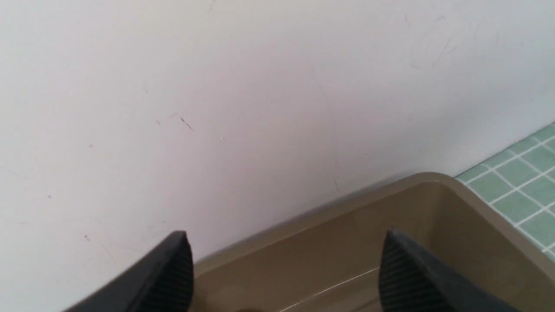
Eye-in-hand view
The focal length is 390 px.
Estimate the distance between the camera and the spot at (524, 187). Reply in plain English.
It's roughly 49.5 centimeters from the lens.
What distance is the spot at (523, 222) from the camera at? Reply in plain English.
45.5 centimeters.
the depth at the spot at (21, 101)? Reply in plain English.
Somewhere near 21.6 centimeters.
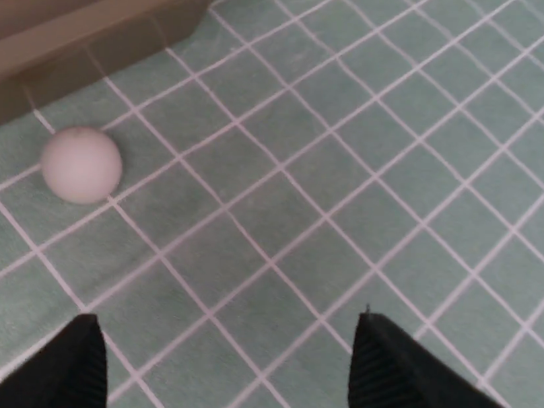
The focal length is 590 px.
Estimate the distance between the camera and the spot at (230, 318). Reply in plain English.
It's roughly 30.5 centimeters from the lens.
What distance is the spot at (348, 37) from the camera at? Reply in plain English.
43.2 centimeters.
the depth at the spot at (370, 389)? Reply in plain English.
Somewhere near 10.8 centimeters.
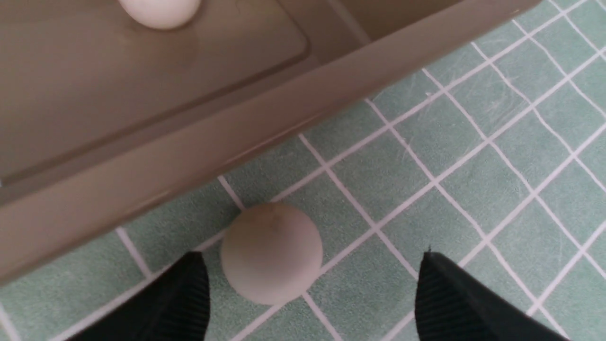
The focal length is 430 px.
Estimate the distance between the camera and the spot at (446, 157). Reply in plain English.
It's roughly 24.0 centimeters from the lens.
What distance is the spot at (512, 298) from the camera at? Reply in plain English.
21.5 centimeters.
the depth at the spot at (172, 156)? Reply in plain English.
Somewhere near 10.3 centimeters.
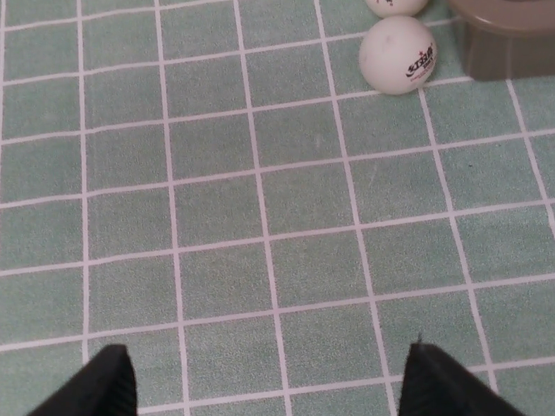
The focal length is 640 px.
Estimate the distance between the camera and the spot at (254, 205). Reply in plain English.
It's roughly 33.5 centimeters from the lens.
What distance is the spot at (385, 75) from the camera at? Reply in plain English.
33.9 centimeters.
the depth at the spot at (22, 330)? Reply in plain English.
Somewhere near 31.3 centimeters.
